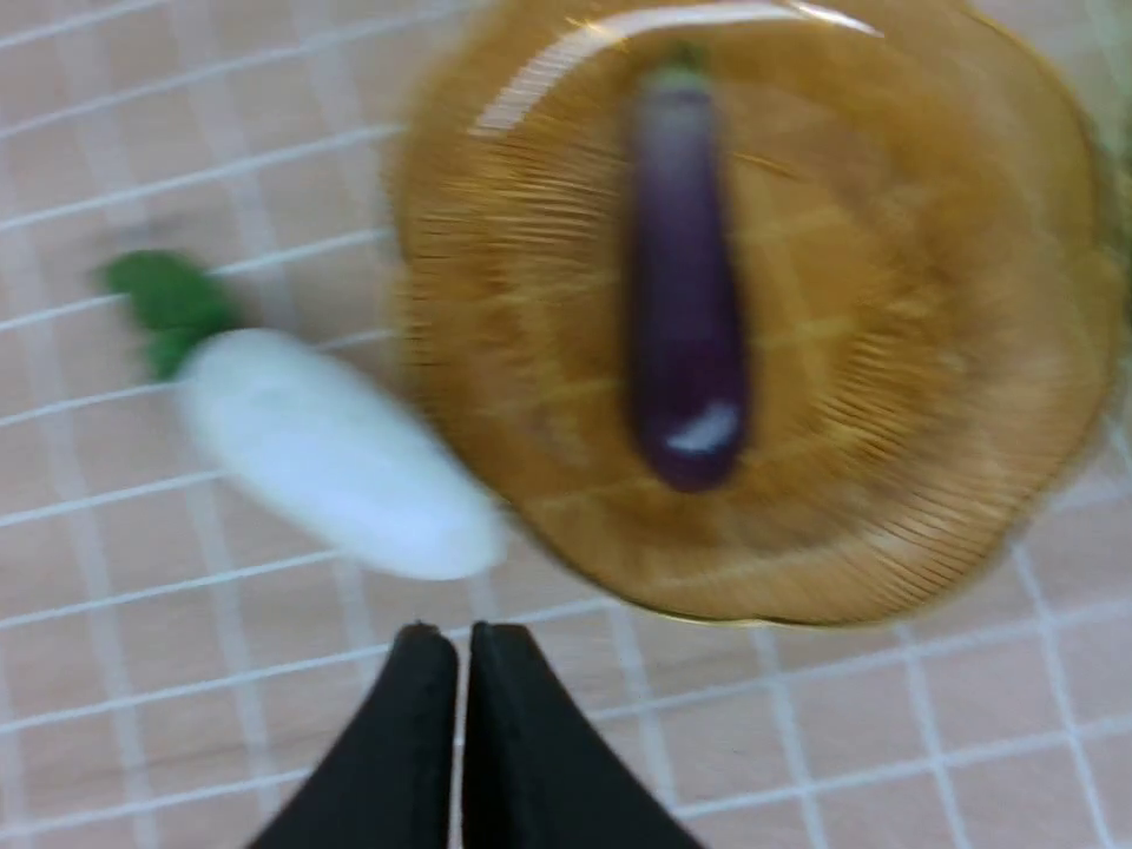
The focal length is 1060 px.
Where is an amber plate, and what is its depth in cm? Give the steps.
Position in the image: (927, 245)
Edge pixels: (400, 313), (1124, 313)
Size in the image = 1124 - 400 = 724 px
Real size ≈ 23.4 cm
Depth = focal length × real size / size in the image = 1060 × 23.4 / 724 = 34.3 cm
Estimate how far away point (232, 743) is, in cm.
38.8
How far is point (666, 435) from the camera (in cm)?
34.1
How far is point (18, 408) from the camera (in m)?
0.406
